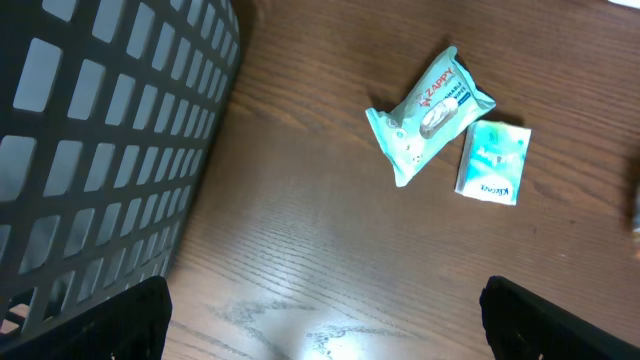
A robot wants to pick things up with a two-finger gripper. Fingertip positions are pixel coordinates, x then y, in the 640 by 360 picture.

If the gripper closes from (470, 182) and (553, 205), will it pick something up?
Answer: No

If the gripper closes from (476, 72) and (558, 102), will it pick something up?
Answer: No

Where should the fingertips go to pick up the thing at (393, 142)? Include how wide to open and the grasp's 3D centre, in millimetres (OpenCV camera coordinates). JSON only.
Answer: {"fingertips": [[389, 95], [437, 169]], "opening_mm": 88, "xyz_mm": [90, -49, 326]}

